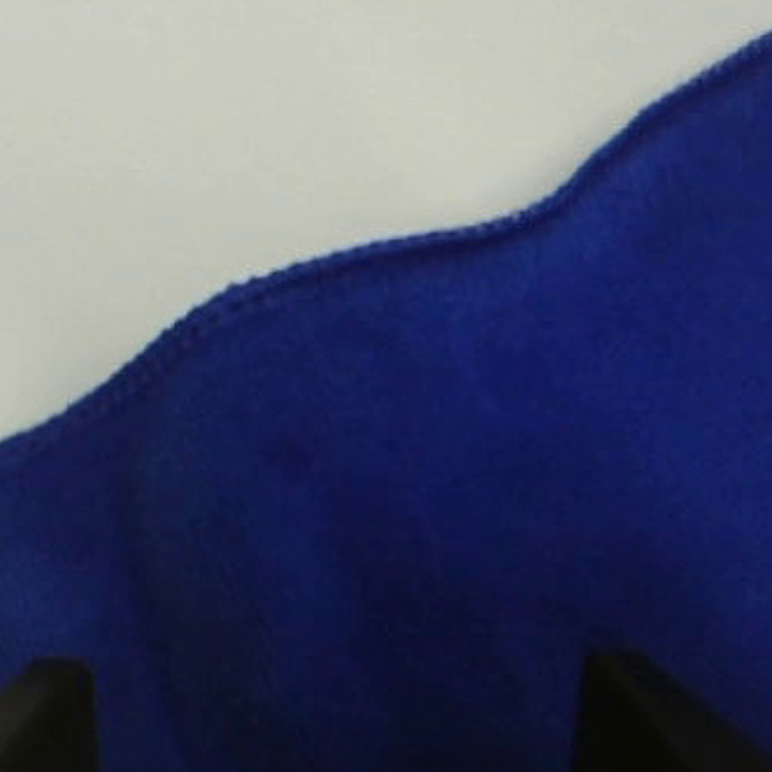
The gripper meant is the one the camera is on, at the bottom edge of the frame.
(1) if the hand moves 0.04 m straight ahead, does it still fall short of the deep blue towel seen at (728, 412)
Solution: yep
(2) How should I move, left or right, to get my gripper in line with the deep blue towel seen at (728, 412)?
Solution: right
